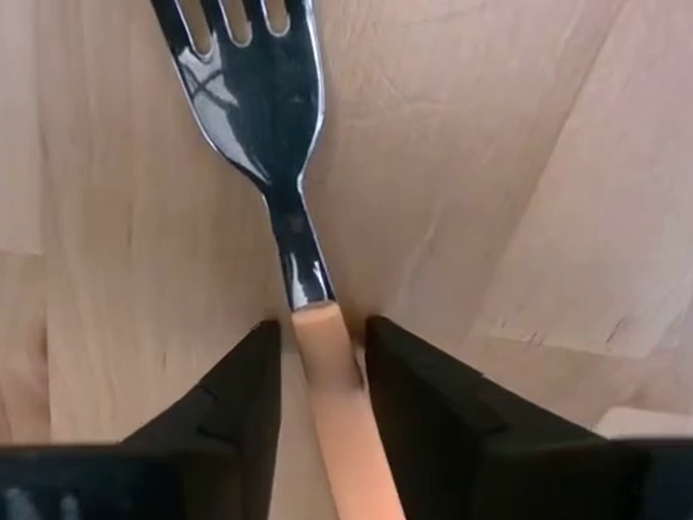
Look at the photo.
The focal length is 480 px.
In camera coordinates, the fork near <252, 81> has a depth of eight centimetres.
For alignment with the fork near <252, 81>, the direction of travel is left.
